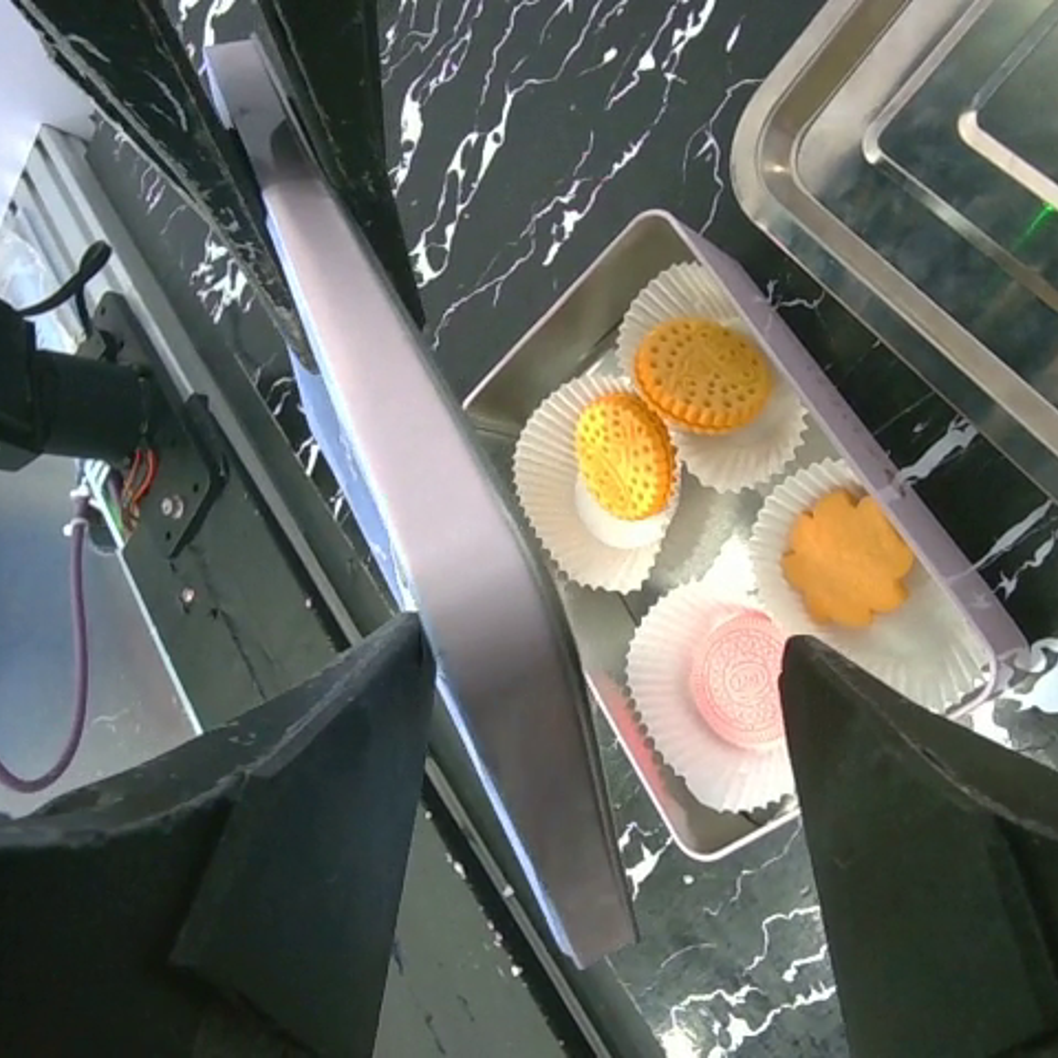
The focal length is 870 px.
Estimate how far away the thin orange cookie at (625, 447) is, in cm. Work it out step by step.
Real size ≈ 4.7 cm
Endpoints: (625, 393), (625, 519)
Size in the image = 519 - 393 = 126 px
Depth = focal length · real size / size in the image = 870 · 4.7 / 126 = 32.5 cm
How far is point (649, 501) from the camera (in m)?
0.316
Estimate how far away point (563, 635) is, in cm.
8.8
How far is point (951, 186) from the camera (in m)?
0.283
